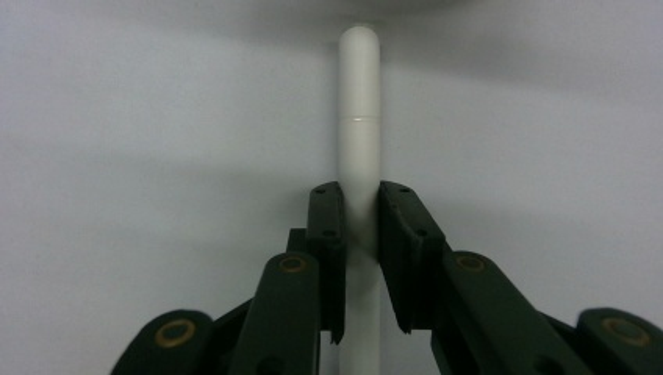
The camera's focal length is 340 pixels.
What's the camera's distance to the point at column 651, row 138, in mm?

About 109 millimeters

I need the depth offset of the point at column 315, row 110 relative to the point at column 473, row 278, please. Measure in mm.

About 47 millimeters

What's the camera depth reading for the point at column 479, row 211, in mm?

About 112 millimeters

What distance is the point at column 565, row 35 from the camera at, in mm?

About 109 millimeters

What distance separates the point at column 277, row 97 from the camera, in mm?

About 113 millimeters

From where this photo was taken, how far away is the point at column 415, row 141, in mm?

About 112 millimeters

